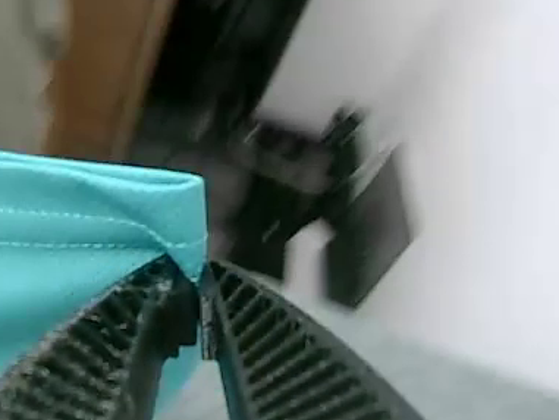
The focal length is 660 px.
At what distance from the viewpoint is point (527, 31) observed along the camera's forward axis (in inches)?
39.93

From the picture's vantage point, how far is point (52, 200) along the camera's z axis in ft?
0.463

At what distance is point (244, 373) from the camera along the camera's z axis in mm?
100

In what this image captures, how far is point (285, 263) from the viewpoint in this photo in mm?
1302

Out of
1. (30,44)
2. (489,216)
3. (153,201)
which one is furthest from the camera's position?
(489,216)

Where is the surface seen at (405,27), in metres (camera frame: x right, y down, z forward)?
(0.268, -0.389, 1.422)

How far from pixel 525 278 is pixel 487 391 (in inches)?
12.49

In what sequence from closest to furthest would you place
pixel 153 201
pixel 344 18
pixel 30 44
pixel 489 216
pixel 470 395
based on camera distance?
pixel 153 201, pixel 470 395, pixel 30 44, pixel 489 216, pixel 344 18

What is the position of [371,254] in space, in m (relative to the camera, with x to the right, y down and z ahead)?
(0.167, 0.080, 1.235)

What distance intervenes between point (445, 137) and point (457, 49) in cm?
17.7

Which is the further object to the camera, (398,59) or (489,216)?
(398,59)

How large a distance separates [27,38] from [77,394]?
2.510ft

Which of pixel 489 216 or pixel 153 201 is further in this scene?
pixel 489 216

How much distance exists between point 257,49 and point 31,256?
1451 millimetres

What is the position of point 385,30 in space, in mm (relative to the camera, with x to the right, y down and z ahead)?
(227, -388, 1437)

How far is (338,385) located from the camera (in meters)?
0.098

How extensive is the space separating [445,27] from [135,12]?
61.1cm

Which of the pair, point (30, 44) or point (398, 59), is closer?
point (30, 44)

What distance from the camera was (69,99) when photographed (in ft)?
3.670

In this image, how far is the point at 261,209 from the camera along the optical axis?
144.0 cm

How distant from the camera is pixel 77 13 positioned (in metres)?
1.012

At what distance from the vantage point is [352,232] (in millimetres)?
1335

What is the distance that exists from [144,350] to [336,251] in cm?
121.6
